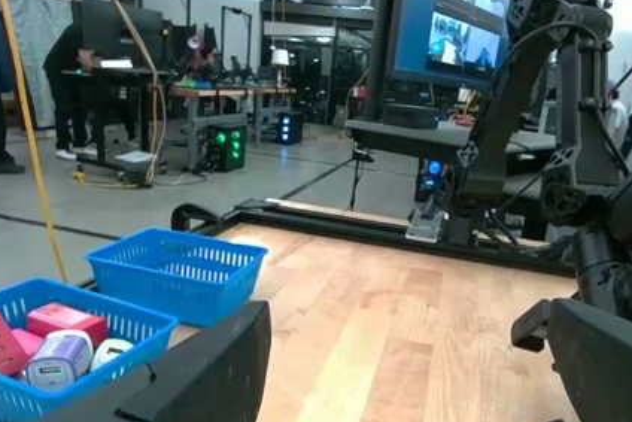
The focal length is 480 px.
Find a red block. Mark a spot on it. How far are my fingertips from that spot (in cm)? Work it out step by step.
Where the fingertips would meet: pixel (408, 316), depth ≈ 11.0 cm
Red block: pixel (52, 318), depth ≈ 36.7 cm
Forward = object depth − fingertip depth = 36.7 − 11.0 = 25.7 cm
Right of the fingertips ≈ -24.8 cm
Down from the fingertips ≈ 4.7 cm
Distance = √(forward² + right² + down²) = √(25.7² + (-24.8)² + 4.7²) = 36.0 cm
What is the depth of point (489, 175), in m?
0.702
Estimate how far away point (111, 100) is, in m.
3.867
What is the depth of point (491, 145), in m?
0.675
